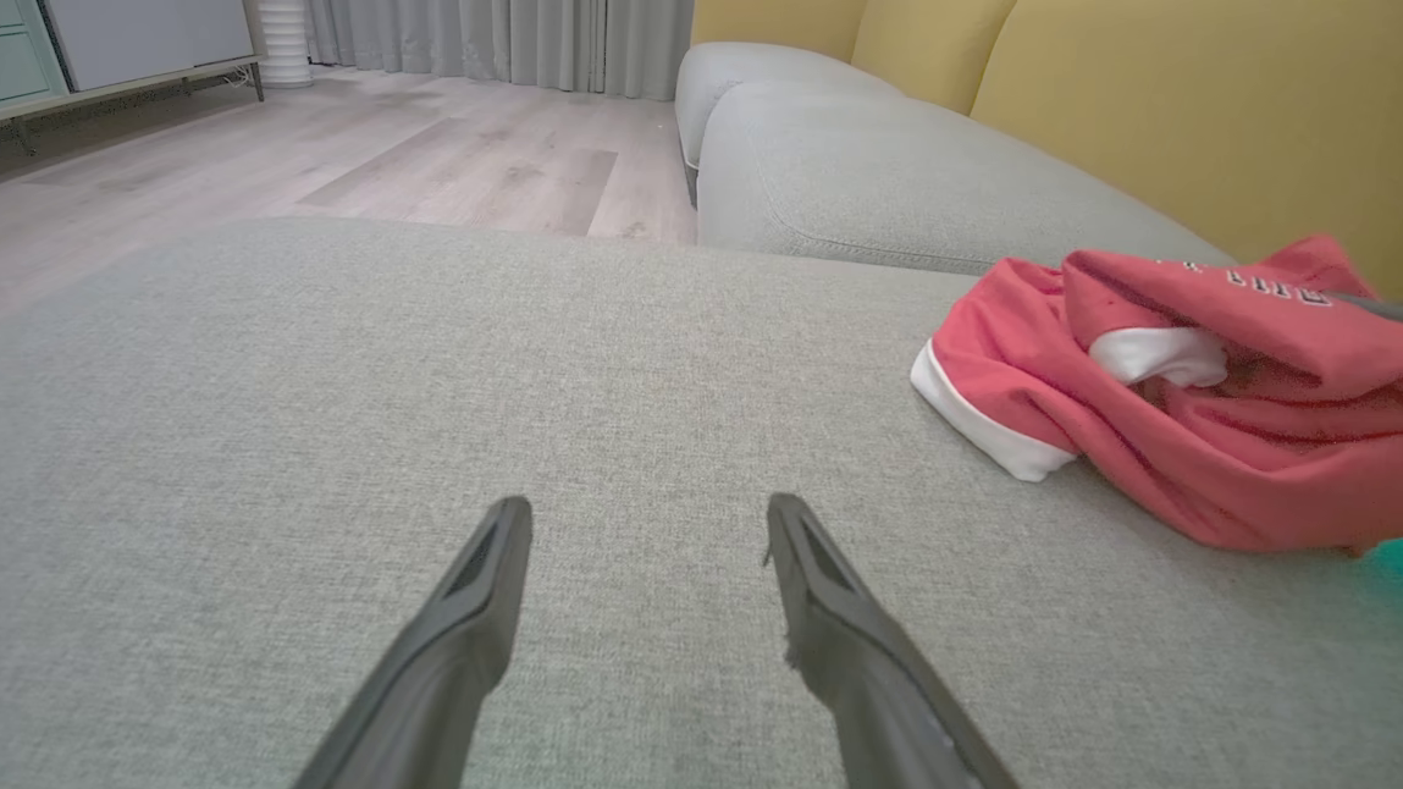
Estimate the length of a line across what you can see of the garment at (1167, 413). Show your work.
Physical size ≈ 8.3 cm
Endpoints: (1167, 260), (1167, 524)
Size in pixels = 524 − 260 = 264 px
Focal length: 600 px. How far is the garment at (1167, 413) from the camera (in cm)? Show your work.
Depth = focal length × physical size / size in pixels = 600 × 8.3 / 264 = 18.9 cm
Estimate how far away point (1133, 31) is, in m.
0.89
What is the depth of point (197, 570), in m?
0.15
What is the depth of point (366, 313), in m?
0.26
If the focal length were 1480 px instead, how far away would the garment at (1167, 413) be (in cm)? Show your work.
Depth = focal length × physical size / size in pixels = 1480 × 8.3 / 264 = 46.5 cm
